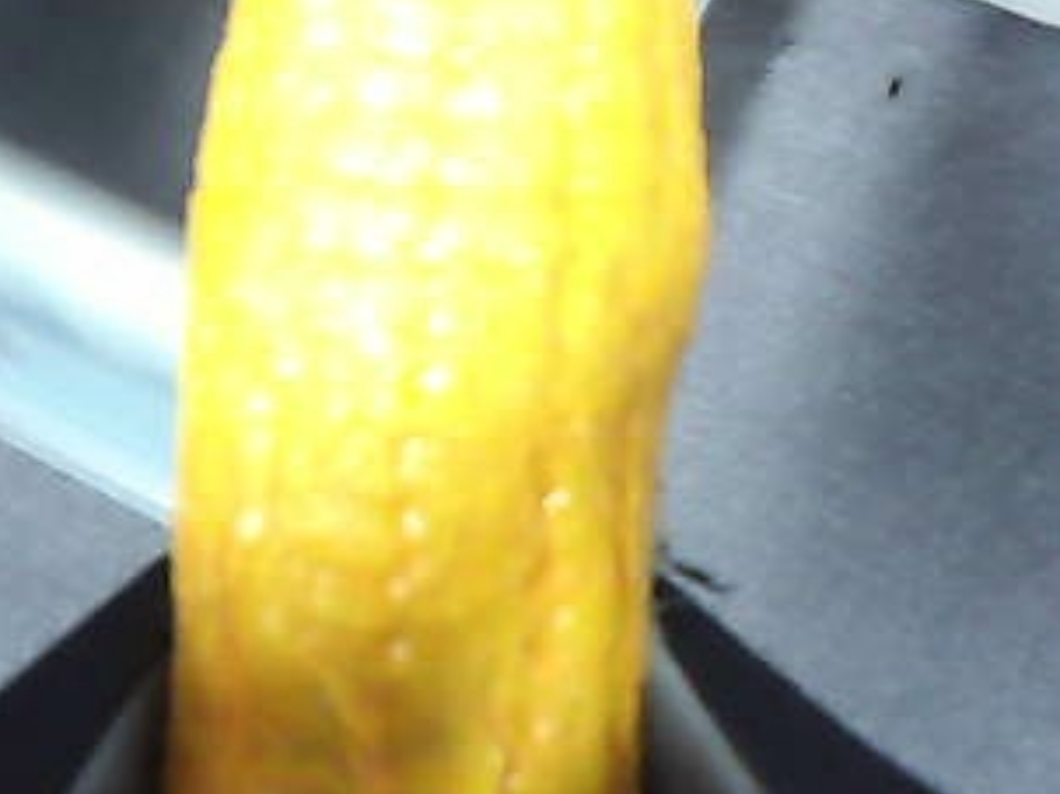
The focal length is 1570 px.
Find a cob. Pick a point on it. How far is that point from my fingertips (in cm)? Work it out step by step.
Where the fingertips would meet: at (400, 596), depth ≈ 13.4 cm
Cob: at (446, 369), depth ≈ 9.2 cm
Forward = object depth - fingertip depth = 9.2 - 13.4 = -4.2 cm
Right of the fingertips ≈ 0.3 cm
Down from the fingertips ≈ -2.1 cm
Distance = sqrt(forward^2 + right^2 + down^2) = sqrt((-4.2)^2 + 0.3^2 + (-2.1)^2) = 4.7 cm
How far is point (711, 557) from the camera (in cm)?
31.1
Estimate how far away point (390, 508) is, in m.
0.091
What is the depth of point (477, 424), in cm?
9.2
